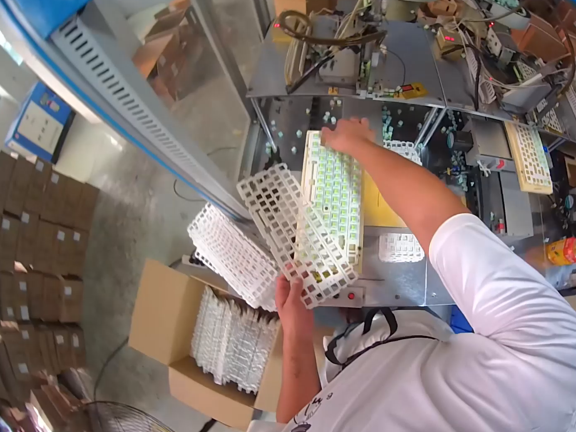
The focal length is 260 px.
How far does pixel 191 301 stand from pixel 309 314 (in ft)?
2.221

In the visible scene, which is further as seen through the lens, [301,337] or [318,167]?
[318,167]

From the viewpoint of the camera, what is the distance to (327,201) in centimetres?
56.5

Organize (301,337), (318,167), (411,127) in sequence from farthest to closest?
(411,127) → (318,167) → (301,337)

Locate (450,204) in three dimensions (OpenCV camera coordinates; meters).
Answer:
(0.213, -0.014, 0.289)

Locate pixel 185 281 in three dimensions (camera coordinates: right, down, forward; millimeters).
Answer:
(-405, 255, 921)

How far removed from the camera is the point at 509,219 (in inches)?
23.00

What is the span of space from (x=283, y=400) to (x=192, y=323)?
70.7cm

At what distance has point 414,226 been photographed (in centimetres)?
32.9

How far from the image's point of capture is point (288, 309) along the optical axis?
451 millimetres

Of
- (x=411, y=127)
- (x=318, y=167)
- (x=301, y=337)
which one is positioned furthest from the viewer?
(x=411, y=127)

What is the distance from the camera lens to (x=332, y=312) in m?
1.282

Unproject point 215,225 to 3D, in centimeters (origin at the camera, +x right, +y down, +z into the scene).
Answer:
(-23.0, 2.9, 78.9)

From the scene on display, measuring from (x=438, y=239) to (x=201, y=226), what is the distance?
702 mm

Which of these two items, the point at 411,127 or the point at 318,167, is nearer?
the point at 318,167

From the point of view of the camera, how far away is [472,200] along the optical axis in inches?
27.48

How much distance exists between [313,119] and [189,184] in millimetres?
545

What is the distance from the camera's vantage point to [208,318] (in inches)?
36.08

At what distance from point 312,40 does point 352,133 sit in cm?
21.4

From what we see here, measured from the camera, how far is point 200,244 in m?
0.784

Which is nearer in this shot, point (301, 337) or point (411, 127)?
point (301, 337)

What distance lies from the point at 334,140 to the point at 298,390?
51.0 centimetres

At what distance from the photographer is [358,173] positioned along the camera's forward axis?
0.561 meters
